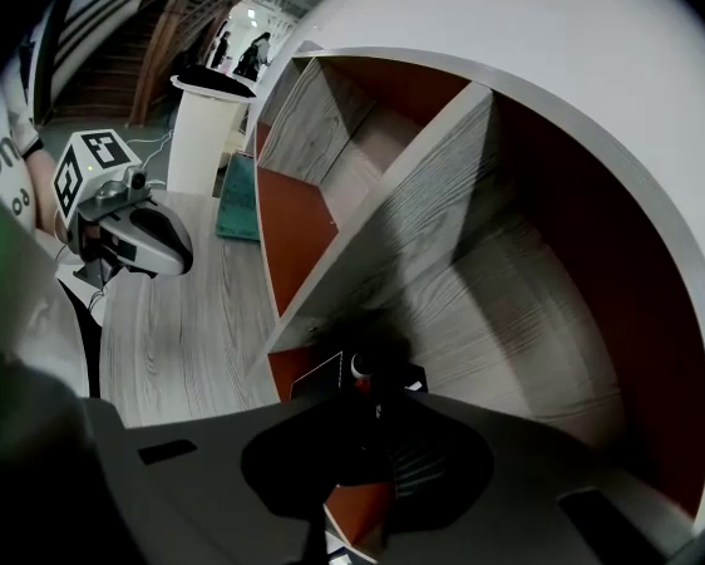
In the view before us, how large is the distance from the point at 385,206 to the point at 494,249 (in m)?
0.130

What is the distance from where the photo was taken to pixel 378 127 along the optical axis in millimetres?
261

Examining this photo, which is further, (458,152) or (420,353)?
(420,353)

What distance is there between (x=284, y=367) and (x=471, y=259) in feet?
0.759

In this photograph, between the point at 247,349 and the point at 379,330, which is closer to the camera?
the point at 379,330

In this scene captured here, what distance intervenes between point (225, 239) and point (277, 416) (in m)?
0.672

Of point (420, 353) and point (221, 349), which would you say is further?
point (221, 349)

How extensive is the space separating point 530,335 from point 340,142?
40.3cm

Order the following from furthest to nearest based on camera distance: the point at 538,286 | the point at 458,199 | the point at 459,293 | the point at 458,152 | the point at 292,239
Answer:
the point at 292,239, the point at 459,293, the point at 538,286, the point at 458,199, the point at 458,152

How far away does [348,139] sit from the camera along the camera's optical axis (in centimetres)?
31.3

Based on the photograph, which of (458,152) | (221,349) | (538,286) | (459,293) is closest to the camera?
(458,152)

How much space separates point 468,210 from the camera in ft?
0.344

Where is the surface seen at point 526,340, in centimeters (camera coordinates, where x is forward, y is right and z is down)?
(11.9, 14.8, 4.8)

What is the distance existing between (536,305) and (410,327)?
132 millimetres

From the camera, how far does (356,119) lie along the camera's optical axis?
283 mm

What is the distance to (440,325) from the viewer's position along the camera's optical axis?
183mm

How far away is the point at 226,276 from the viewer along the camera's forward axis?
1.659ft

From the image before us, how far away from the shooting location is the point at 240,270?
54.3cm

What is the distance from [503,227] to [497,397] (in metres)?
0.159

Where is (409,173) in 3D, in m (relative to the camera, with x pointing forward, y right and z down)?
(0.070, 0.023, -0.045)

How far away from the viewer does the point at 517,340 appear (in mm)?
125

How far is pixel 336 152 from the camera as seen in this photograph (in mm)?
329

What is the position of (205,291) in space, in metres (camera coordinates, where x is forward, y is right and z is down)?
(0.447, -0.397, 0.020)
